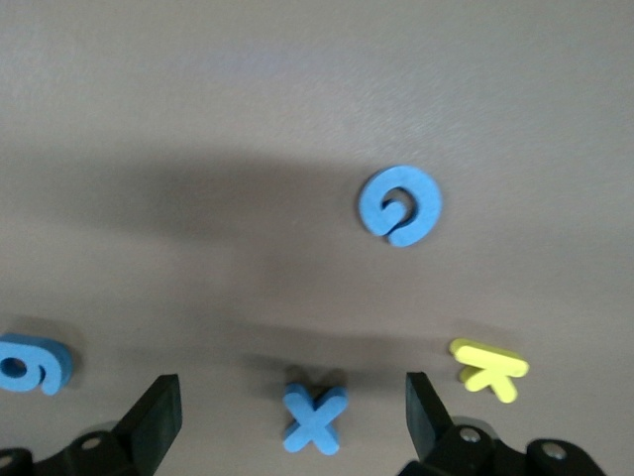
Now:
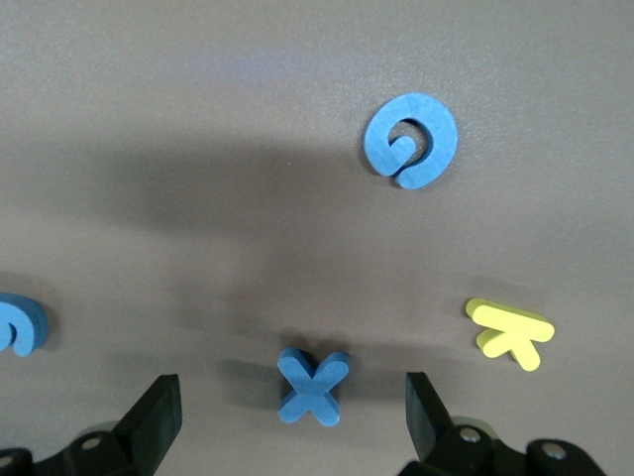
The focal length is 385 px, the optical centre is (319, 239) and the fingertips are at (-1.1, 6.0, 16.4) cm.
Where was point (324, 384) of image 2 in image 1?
[325, 417]
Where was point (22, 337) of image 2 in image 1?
[50, 377]
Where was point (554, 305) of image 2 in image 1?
[527, 345]
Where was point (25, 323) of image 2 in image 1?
[53, 364]
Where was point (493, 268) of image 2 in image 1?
[474, 312]
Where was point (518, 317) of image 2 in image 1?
[496, 356]
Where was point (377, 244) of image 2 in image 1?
[372, 291]
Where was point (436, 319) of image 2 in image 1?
[424, 357]
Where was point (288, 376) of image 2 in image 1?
[292, 409]
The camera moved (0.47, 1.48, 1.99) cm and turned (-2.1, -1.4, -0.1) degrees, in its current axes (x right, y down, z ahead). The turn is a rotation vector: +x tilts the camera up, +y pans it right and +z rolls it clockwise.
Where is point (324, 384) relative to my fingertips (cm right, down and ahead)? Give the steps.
Same point in image 1: (325, 417)
Lens distortion: small
Corrected for the turn = (325, 417) rotated by (2.1, 1.4, 0.1) degrees = (334, 400)
Parallax in y = 400 − 384 = 16 px
Pixels from centre = 400 − 239 = 161 px
Depth = (focal length × move down − pixels from centre × move ahead) ÷ parallax = (385 × 1.48 − 161 × 1.99) ÷ 16 = (569.8 − 320.39) ÷ 16 = 249.41 ÷ 16 = 15.6 cm
Right of the camera = (x − centre x) × depth ÷ focal length = (324 − 319) × 15.6 ÷ 385 = 0.2 cm
Down from the camera = (y − centre y) × depth ÷ focal length = (384 − 239) × 15.6 ÷ 385 = 5.9 cm
From the fingertips = (right, down, depth) − fingertips = (0.2, 5.9, 15.6) − (-1.1, 6.0, 16.4) = (1.3, -0.1, -0.8) cm
Between the fingers? yes
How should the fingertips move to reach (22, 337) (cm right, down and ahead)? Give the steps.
Same point in image 1: (50, 377)
Lens distortion: small
Corrected for the turn = (50, 377) rotated by (2.1, 1.4, 0.1) degrees = (67, 359)
Parallax in x = 67 − 22 = 45 px
Pixels from centre = 67 − 319 = -252 px
Depth = (focal length × move right − pixels from centre × move ahead) ÷ parallax = (385 × 0.47 − (-252) × 1.99) ÷ 45 = (180.95 − (-501.48)) ÷ 45 = 682.43 ÷ 45 = 15.2 cm
Right of the camera ≈ -11.9 cm
Down from the camera ≈ 3.9 cm
From the fingertips = (right, down, depth) − fingertips = (-11.9, 3.9, 15.2) − (-1.1, 6.0, 16.4) = (-10.8, -2.1, -1.2) cm
Between the fingers? no
